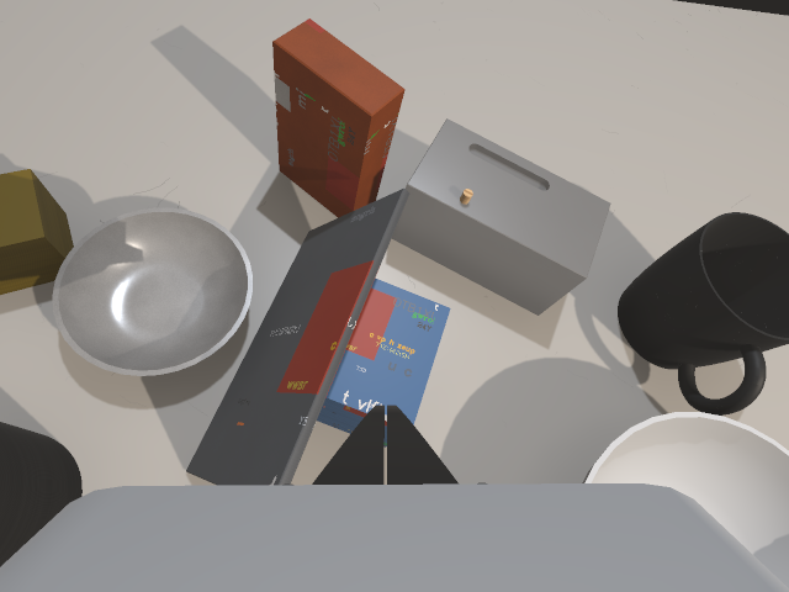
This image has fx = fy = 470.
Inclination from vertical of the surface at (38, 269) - 0 degrees
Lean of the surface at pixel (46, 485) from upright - 0 degrees
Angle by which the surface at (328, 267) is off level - 58 degrees
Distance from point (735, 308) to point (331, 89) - 32.1 cm
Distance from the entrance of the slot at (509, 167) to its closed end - 0.5 cm
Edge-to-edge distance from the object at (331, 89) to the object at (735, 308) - 19.5 cm
